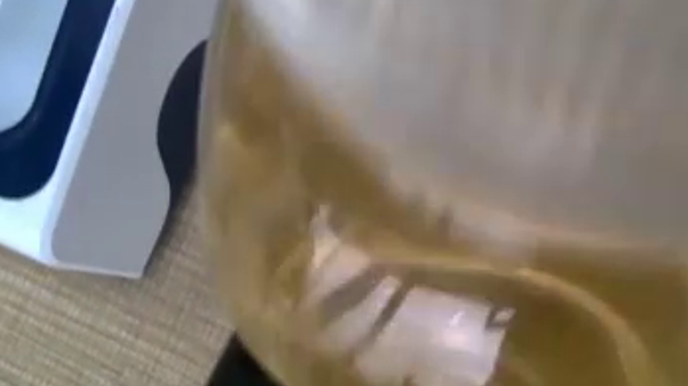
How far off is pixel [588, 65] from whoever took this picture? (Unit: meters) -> 0.157 meters
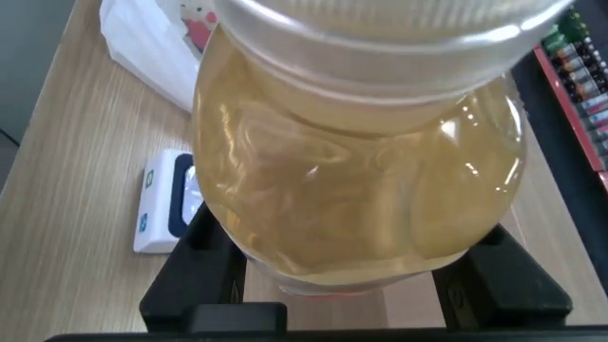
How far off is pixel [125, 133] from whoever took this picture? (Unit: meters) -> 0.318 meters
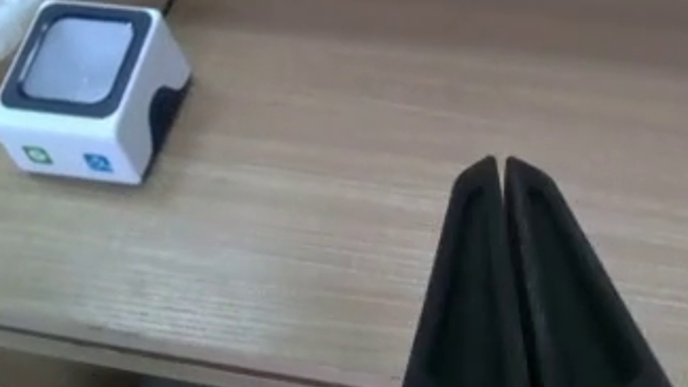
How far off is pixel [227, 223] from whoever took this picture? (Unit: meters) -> 0.467 meters
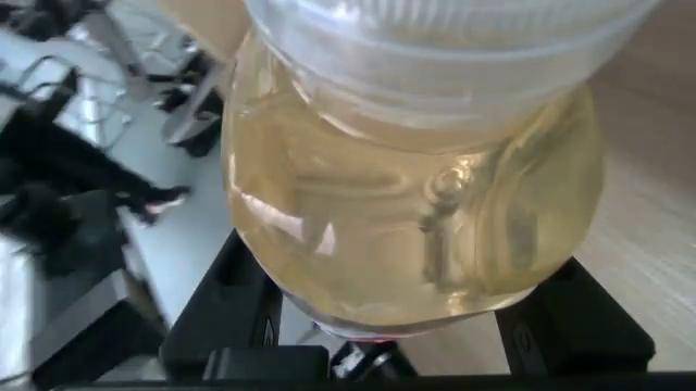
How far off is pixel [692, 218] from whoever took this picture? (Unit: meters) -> 0.262 meters
